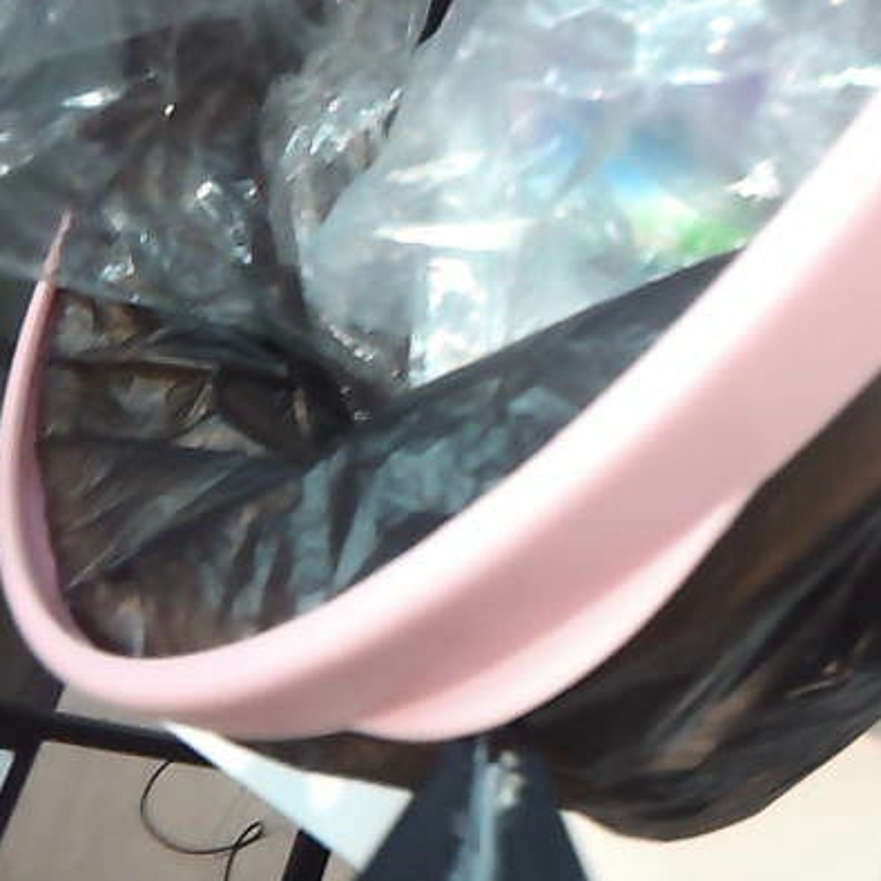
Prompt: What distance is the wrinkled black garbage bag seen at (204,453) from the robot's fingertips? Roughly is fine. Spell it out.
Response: ten centimetres

